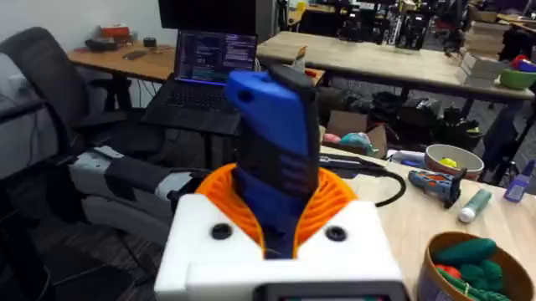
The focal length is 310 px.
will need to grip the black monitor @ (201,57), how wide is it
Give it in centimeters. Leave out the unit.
18.6
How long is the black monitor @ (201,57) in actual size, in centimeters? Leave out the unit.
29.5
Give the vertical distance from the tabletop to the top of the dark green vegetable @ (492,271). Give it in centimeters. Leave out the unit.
7.9
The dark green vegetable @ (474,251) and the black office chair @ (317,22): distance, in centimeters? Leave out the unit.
354.1
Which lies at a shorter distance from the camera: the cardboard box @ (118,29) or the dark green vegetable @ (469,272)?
dark green vegetable
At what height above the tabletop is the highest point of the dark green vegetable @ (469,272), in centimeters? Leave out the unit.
7.0
